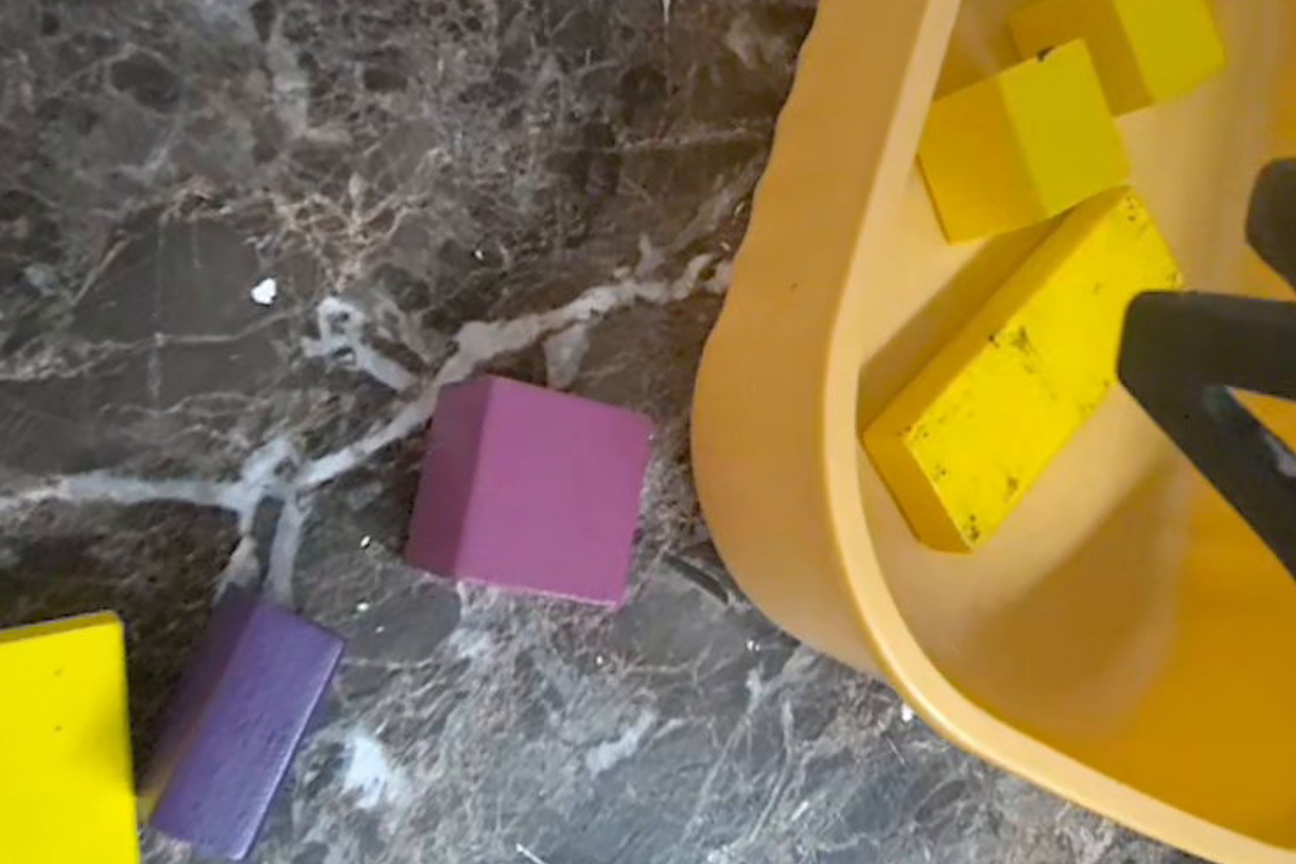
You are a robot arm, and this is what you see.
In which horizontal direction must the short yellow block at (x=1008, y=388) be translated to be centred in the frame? left
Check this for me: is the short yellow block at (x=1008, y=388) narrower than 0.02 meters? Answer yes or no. no
